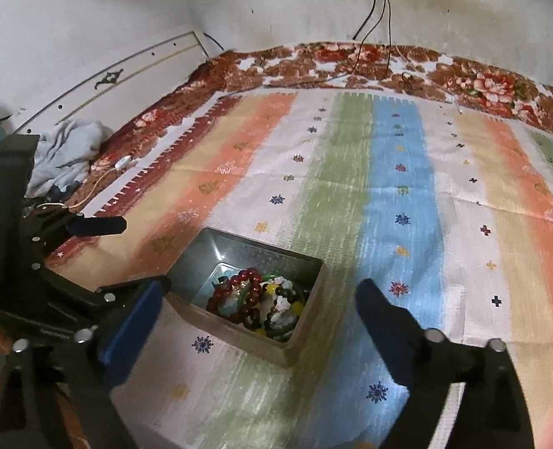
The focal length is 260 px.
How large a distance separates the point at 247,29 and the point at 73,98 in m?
0.86

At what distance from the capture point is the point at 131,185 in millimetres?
493

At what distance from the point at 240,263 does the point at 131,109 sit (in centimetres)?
89.1

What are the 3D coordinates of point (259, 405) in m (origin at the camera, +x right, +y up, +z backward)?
(-0.013, -0.173, -0.200)

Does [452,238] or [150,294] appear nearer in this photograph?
[150,294]

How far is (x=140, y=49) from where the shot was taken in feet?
2.65

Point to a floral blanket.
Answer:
(482, 81)

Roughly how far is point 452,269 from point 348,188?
0.20 metres

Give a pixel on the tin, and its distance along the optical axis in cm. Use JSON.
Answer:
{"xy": [244, 336], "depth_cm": 19.7}

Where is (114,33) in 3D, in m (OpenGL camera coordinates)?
(-0.663, 0.795, -0.680)

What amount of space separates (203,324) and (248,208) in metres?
0.20

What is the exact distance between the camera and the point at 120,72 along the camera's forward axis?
0.75 metres

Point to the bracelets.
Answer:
(260, 298)

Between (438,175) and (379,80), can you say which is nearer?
(438,175)

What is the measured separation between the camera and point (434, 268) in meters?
0.27

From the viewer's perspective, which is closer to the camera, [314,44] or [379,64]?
[379,64]

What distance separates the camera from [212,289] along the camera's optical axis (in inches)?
11.66

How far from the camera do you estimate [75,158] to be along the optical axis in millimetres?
523

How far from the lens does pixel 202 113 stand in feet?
2.33

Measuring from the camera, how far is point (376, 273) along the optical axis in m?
0.28
